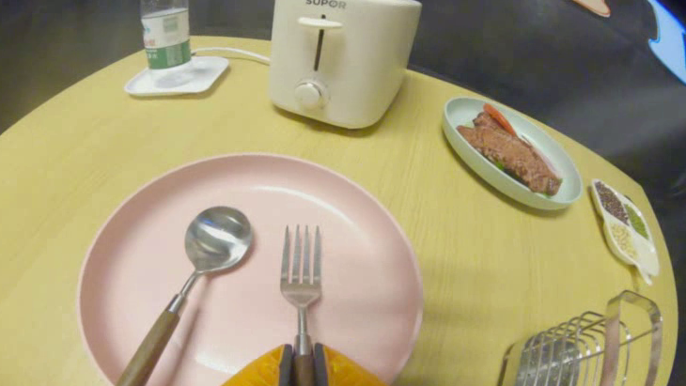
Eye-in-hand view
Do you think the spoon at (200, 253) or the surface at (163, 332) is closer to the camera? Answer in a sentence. Depth-wise, of the spoon at (200, 253) and the surface at (163, 332), the nearer is the surface at (163, 332).
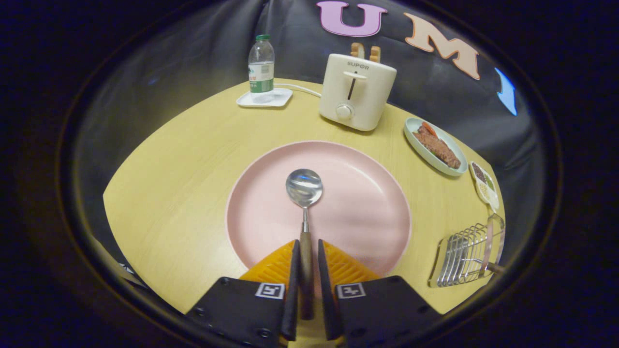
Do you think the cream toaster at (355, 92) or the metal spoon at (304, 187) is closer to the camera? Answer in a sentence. Depth-wise, of the cream toaster at (355, 92) and the metal spoon at (304, 187), the nearer is the metal spoon.
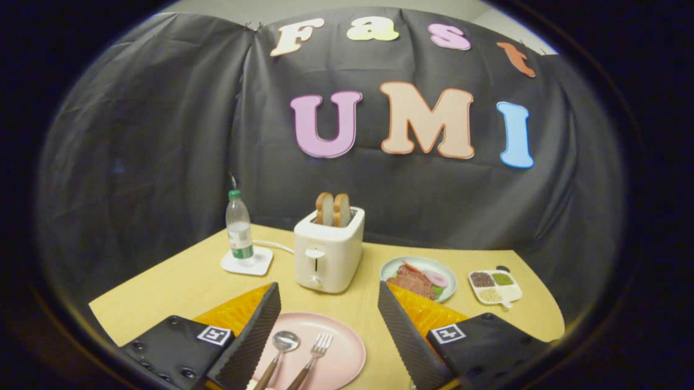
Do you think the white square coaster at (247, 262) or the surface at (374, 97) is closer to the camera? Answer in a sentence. Depth-wise, of the white square coaster at (247, 262) and the surface at (374, 97), the nearer is the white square coaster at (247, 262).
